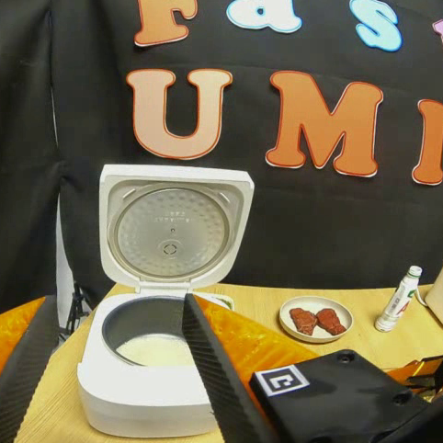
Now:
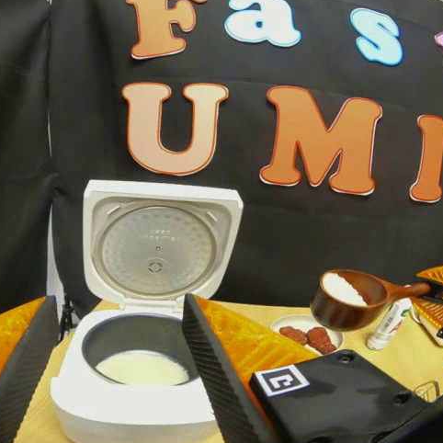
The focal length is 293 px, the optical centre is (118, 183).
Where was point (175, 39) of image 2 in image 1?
[177, 26]
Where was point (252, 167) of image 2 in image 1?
[258, 150]
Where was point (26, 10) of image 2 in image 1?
[27, 1]
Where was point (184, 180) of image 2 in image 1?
[193, 163]
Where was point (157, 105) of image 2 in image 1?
[162, 91]
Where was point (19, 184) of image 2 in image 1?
[28, 173]
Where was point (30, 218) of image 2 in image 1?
[39, 206]
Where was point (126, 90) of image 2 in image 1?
[130, 77]
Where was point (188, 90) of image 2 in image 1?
[193, 76]
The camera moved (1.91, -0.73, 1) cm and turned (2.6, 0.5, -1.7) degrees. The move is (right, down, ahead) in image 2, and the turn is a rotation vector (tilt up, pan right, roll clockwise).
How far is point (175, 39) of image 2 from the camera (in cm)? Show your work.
In image 1: (177, 26)
Lens distortion: too large to triangulate
Estimated depth ≈ 83.9 cm
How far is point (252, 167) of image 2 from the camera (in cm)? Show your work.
In image 1: (258, 150)
Lens distortion: too large to triangulate
Estimated depth ≈ 78.8 cm
